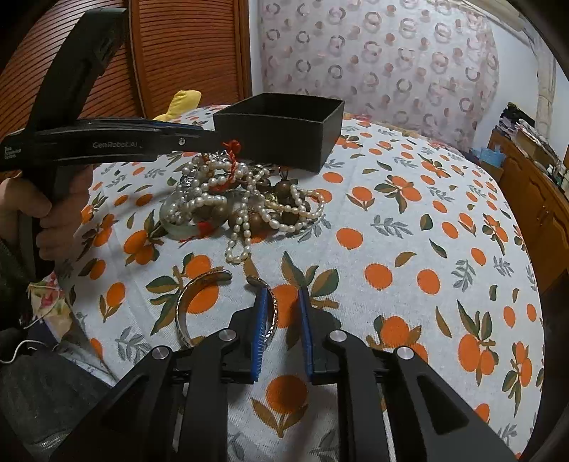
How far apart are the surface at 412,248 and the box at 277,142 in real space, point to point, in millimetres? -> Best guess: 163 millimetres.
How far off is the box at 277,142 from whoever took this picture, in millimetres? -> Roughly 210 millimetres from the viewpoint.
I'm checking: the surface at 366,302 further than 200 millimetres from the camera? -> no
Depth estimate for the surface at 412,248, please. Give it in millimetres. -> About 155 millimetres.
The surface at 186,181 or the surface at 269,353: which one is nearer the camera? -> The surface at 269,353 sits closer.
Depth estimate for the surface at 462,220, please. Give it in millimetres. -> 177 millimetres or so.
